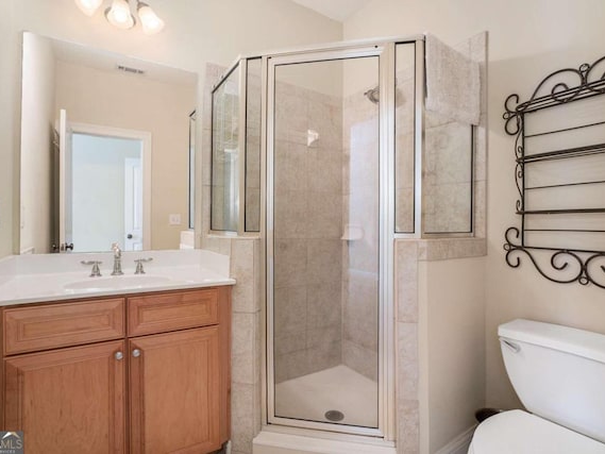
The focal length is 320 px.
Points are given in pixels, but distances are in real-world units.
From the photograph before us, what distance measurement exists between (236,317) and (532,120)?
174 cm

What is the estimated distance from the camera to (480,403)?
172cm

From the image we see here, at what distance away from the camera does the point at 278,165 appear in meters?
1.76

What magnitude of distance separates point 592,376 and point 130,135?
7.78 ft

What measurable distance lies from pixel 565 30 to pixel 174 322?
2184mm

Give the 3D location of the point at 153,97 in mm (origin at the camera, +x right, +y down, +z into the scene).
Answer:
(-883, -768, 1865)

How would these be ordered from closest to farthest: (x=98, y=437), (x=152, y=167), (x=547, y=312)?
(x=98, y=437), (x=547, y=312), (x=152, y=167)

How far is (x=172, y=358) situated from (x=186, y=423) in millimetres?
306

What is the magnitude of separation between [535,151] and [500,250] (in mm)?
513

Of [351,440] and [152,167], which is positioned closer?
[351,440]

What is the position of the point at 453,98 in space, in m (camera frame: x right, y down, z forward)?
(0.75, -0.64, 1.59)

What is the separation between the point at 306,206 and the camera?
78.0 inches

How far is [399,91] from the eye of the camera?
1.55 m

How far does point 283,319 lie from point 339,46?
1.50m

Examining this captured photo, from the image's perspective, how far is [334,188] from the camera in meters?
2.06

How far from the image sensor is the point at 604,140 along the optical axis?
1350 millimetres

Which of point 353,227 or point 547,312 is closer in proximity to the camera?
point 547,312

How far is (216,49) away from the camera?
1994mm

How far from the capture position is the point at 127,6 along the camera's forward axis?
1.67m

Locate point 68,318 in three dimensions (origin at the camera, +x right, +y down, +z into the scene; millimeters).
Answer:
(-898, 351, 1201)

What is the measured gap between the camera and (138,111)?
5.99 ft

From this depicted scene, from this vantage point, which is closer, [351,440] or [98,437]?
[98,437]

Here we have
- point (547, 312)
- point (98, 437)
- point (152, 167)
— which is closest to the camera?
point (98, 437)
